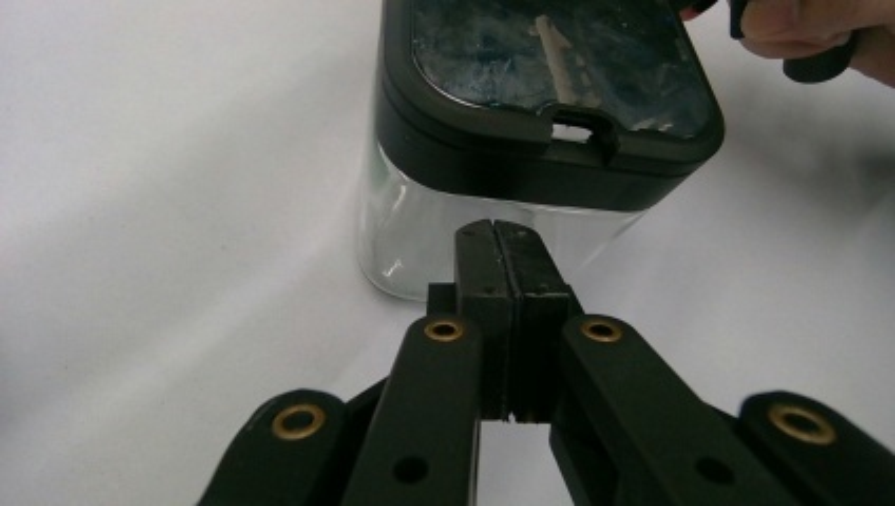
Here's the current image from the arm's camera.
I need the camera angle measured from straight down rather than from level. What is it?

31°

